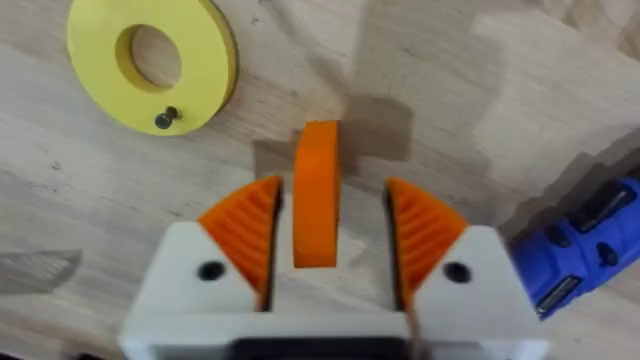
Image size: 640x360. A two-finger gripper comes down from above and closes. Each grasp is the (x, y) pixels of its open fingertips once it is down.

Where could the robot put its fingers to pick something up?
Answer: [[276, 196], [357, 193]]

